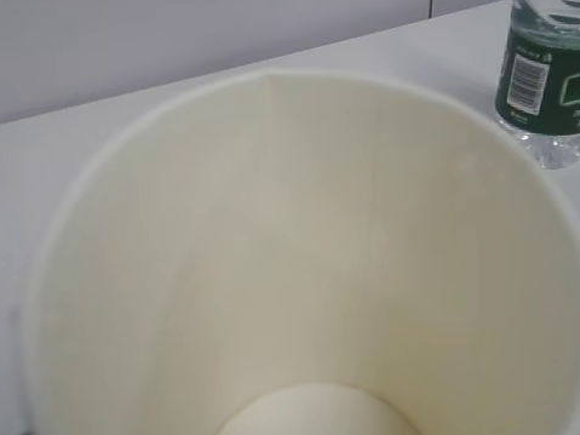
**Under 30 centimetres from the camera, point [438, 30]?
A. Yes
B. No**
B

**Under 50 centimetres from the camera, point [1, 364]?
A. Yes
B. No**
A

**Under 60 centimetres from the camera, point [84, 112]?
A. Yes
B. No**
A

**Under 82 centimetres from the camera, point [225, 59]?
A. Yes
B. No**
A

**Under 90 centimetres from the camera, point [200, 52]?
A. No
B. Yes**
B

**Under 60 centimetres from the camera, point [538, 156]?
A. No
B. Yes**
B

